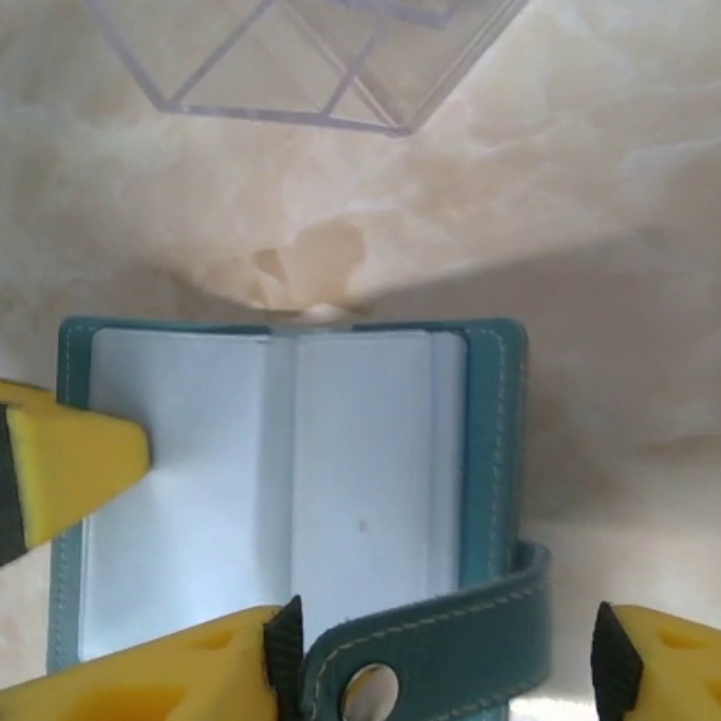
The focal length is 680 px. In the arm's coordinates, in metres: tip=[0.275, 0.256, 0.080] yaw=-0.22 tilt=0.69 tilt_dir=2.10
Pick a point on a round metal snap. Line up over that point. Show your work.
Round metal snap: at (370, 694)
Spot straight below the gripper: (466, 626)
Gap right in the image ≈ -0.007 m
Gap up in the image ≈ -0.006 m
Image right, in the arm's axes = (cos(yaw), sin(yaw)) = (cos(-0.22), sin(-0.22)) = (0.976, -0.218)
Image up, in the arm's axes = (-sin(yaw), cos(yaw)) = (0.218, 0.976)
Move = gap right × image right + gap up × image up = -0.007 × (0.976, -0.218) + (-0.006) × (0.218, 0.976) = (-0.008, -0.004) m
Target = tip + move = (0.275, 0.256) + (-0.008, -0.004) = (0.267, 0.252) m
Distance to move = √((-0.008)² + (-0.004)²) = 0.009 m
Lined up before the move (within 0.02 m)? 0.009 < 0.02, so yes
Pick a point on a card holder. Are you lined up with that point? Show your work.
Card holder: at (488, 369)
Spot straight below the gripper: (466, 626)
Gap right in the image ≈ -0.011 m, ignoring height (the point only appears right of the landing spot because of the viewpoint)
Gap up in the image ≈ 0.040 m
Image right, in the arm's axes = (cos(yaw), sin(yaw)) = (cos(-0.22), sin(-0.22)) = (0.976, -0.218)
Image up, in the arm's axes = (-sin(yaw), cos(yaw)) = (0.218, 0.976)
Move = gap right × image right + gap up × image up = -0.011 × (0.976, -0.218) + 0.040 × (0.218, 0.976) = (-0.002, 0.041) m
Target = tip + move = (0.275, 0.256) + (-0.002, 0.041) = (0.273, 0.297) m
Distance to move = √((-0.002)² + 0.041²) = 0.041 m
Lined up (within 0.02 m)? 0.041 ≥ 0.02, so no
